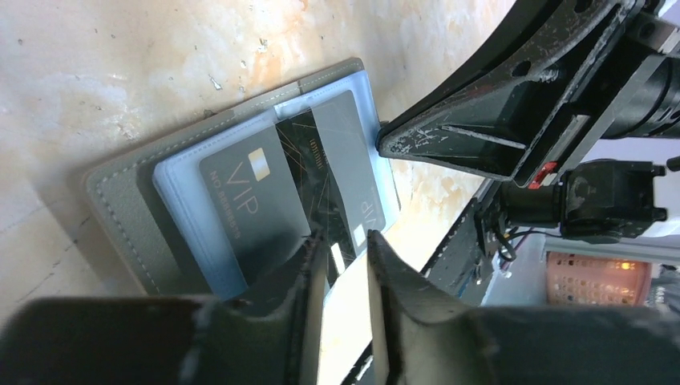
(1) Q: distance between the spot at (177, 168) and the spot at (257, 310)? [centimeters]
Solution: 6.1 cm
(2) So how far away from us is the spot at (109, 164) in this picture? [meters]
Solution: 0.103 m
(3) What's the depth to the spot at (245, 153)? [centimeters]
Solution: 12.8 cm
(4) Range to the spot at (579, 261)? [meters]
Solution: 0.739 m
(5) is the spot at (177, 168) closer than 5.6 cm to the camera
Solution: no
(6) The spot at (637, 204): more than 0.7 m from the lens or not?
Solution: no
